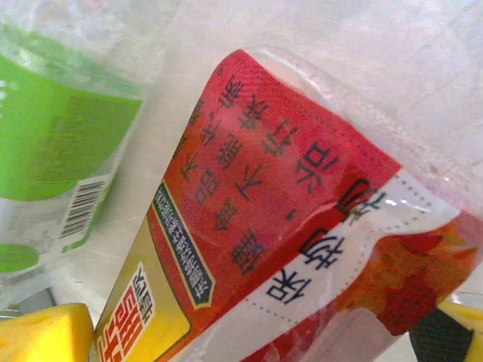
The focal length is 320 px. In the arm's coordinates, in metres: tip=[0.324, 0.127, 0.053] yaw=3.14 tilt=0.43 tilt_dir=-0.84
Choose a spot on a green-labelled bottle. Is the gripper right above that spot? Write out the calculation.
Green-labelled bottle: at (46, 138)
Where the gripper would land: (251, 318)
Offset right in the image ≈ -0.056 m
Offset up in the image ≈ 0.053 m
Image right, in the arm's axes = (cos(yaw), sin(yaw)) = (cos(3.14), sin(3.14)) = (-1.000, 0.002)
Image up, in the arm's axes = (-sin(yaw), cos(yaw)) = (-0.002, -1.000)
Move = offset right × image right + offset up × image up = -0.056 × (-1.000, 0.002) + 0.053 × (-0.002, -1.000) = (0.056, -0.053) m
Target = tip + move = (0.324, 0.127) + (0.056, -0.053) = (0.380, 0.074) m
Length of the move = √(0.056² + (-0.053)²) = 0.077 m
Lined up (within 0.02 m)? 0.077 ≥ 0.02, so no
